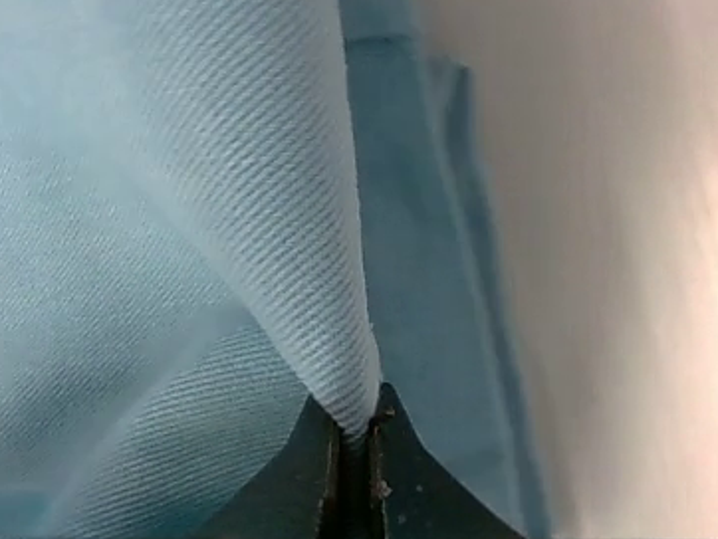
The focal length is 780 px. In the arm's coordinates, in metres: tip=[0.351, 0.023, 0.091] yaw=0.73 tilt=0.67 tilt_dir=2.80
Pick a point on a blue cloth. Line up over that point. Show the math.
Blue cloth: pixel (308, 274)
Where the gripper would land: (443, 304)
Gap right in the picture ≈ -0.001 m
Gap up in the picture ≈ 0.029 m
Picture right, in the arm's axes = (cos(yaw), sin(yaw)) = (cos(0.73), sin(0.73)) = (0.745, 0.667)
Picture up, in the arm's axes = (-sin(yaw), cos(yaw)) = (-0.667, 0.745)
Move = gap right × picture right + gap up × picture up = -0.001 × (0.745, 0.667) + 0.029 × (-0.667, 0.745) = (-0.020, 0.021) m
New position = tip + move = (0.351, 0.023) + (-0.020, 0.021) = (0.331, 0.044) m
Length of the move = √((-0.020)² + 0.021²) = 0.029 m
Lined up to begin with (within 0.02 m)? 0.029 ≥ 0.02, so no
